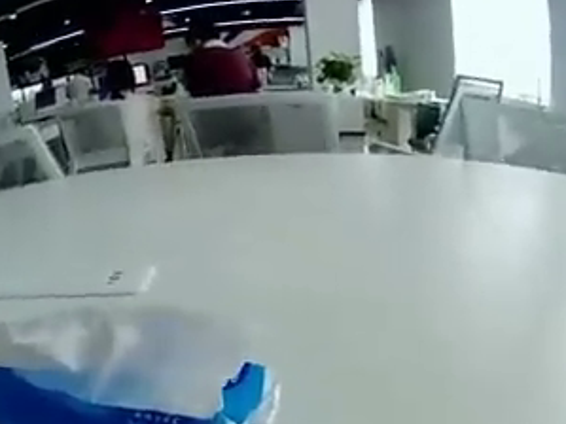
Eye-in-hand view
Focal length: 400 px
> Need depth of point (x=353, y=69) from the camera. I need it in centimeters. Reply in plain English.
The camera sees point (x=353, y=69) at a depth of 347.2 cm.
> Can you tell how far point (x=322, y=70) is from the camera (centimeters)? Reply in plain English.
The range from the camera to point (x=322, y=70) is 352.5 cm.
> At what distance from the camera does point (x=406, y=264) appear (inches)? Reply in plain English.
The camera sees point (x=406, y=264) at a depth of 17.7 in.
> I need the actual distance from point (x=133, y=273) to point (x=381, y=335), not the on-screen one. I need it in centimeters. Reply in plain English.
As the crow flies, point (x=133, y=273) to point (x=381, y=335) is 28.2 cm.
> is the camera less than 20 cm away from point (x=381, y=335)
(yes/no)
No.
